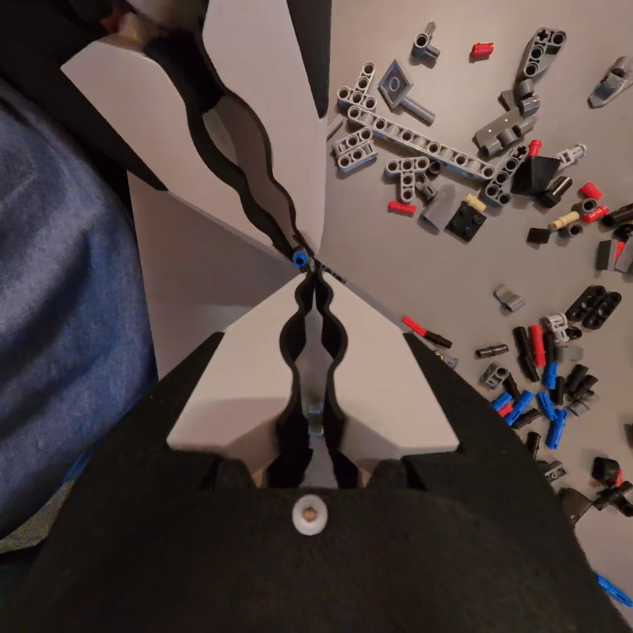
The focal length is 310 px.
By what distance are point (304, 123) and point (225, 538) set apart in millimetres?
110

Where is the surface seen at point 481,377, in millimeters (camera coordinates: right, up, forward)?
(99, -36, 187)

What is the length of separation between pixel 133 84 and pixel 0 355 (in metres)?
0.176

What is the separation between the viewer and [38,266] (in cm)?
19.0

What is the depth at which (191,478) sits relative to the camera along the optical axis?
5.9 centimetres

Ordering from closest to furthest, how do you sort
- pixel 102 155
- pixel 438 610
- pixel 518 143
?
pixel 438 610
pixel 518 143
pixel 102 155

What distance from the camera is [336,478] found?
0.207m

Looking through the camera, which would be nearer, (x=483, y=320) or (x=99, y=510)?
(x=99, y=510)

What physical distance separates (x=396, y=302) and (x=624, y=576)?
8.45 inches

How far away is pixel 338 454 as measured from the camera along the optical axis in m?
0.204

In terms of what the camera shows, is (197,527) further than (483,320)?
No

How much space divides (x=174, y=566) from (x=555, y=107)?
0.239m

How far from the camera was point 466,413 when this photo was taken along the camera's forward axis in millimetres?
72

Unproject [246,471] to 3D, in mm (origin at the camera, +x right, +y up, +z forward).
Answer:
(-13, -29, 59)

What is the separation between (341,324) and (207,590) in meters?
0.069

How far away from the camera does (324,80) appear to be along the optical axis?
90 millimetres

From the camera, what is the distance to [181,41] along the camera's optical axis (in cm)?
9.7

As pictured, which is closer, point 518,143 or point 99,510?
point 99,510

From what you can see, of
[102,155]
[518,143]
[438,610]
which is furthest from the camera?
[102,155]

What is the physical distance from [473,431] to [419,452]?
0.045 ft

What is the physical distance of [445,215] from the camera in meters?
0.170

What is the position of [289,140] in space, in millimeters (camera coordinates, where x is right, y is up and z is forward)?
(-9, 60, 101)

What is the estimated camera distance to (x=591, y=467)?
7.34 inches
